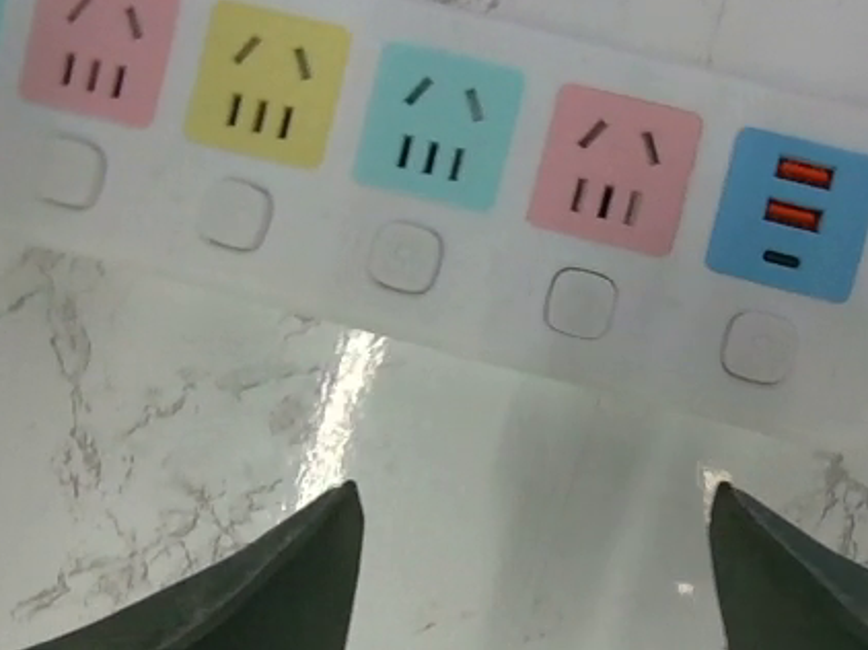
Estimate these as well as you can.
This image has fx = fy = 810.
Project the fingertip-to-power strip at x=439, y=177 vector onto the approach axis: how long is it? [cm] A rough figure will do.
10
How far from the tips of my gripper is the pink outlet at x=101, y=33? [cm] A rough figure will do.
18
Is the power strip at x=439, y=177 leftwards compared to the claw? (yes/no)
Yes.
